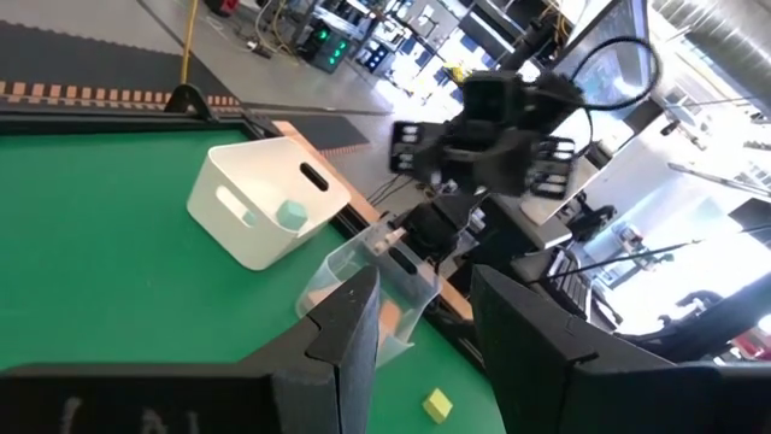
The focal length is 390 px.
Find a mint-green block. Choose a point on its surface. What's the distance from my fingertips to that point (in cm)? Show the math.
Where the fingertips would meet: pixel (424, 288), depth ≈ 11.0 cm
Mint-green block: pixel (289, 216), depth ≈ 54.0 cm
Forward = object depth - fingertip depth = 54.0 - 11.0 = 43.0 cm
Right of the fingertips ≈ -14.7 cm
Down from the fingertips ≈ -2.5 cm
Total distance = sqrt(forward^2 + right^2 + down^2) = sqrt(43.0^2 + (-14.7)^2 + (-2.5)^2) = 45.5 cm
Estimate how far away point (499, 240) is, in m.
1.024
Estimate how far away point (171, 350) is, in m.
0.335
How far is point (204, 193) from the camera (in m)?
0.444
